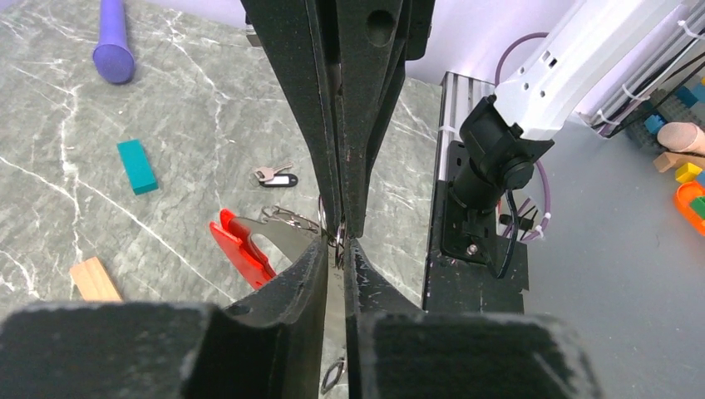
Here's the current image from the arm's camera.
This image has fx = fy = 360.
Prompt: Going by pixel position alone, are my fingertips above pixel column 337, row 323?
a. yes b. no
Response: a

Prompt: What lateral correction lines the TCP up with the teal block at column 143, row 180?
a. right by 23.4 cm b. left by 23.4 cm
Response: b

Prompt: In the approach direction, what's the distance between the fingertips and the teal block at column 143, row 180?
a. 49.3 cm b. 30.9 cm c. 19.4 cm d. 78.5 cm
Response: c

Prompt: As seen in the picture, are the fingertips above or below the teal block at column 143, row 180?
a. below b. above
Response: a

